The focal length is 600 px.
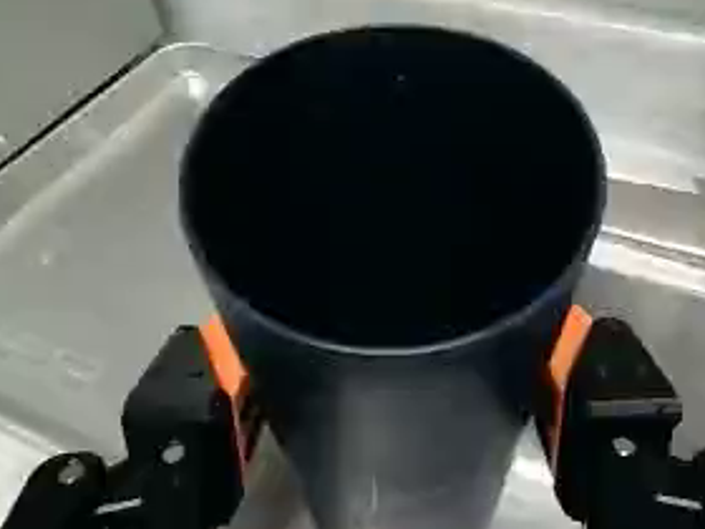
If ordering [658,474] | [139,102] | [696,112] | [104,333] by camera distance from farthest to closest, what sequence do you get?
1. [139,102]
2. [696,112]
3. [104,333]
4. [658,474]

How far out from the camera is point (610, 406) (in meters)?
0.125

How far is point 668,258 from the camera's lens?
37.1 centimetres

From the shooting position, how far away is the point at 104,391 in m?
0.333

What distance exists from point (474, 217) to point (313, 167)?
0.151ft

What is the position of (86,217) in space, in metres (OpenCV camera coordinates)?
(-0.179, -0.033, 0.420)

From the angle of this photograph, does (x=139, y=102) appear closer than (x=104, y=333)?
No

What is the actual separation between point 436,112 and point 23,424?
0.901 feet

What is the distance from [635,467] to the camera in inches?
4.75

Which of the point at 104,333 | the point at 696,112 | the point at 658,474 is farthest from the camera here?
the point at 696,112

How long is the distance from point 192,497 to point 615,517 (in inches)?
3.08

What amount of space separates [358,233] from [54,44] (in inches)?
13.80

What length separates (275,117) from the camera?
141 mm

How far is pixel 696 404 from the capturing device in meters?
0.410

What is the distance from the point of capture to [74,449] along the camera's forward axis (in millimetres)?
307

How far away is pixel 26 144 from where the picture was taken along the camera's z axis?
426mm

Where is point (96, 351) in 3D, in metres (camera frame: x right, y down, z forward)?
(-0.140, 0.046, 0.350)

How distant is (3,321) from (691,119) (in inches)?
18.25

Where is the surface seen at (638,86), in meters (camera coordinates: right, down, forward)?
(0.205, -0.127, 0.405)

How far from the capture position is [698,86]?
388 mm

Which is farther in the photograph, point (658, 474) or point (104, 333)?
point (104, 333)

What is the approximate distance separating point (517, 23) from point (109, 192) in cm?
31.6
